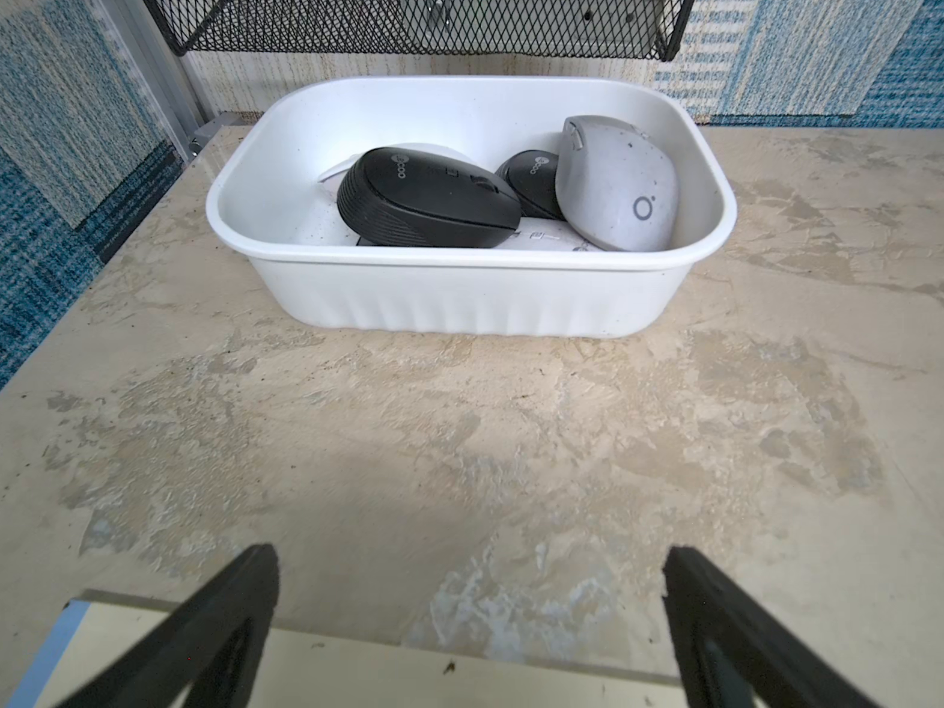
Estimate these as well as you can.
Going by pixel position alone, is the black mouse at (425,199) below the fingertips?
No.
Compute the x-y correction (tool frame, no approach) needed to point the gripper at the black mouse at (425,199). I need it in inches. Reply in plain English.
The lateral and vertical move bringing the gripper in line with the black mouse at (425,199) is 1.0 in left and 2.2 in up.
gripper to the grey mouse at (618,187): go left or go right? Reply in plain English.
Relative to the gripper, the grey mouse at (618,187) is on the right.
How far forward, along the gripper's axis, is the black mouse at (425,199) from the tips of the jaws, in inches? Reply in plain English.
Along where the gripper points, the separation between its tips and the black mouse at (425,199) is 5.6 in.
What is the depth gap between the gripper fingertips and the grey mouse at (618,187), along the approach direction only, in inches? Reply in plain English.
The along-axis distance from the fingertips to the grey mouse at (618,187) works out to 5.7 in.
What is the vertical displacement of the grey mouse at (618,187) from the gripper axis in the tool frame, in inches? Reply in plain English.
To line the gripper up with the grey mouse at (618,187) in its own frame, it must move 2.4 in up.
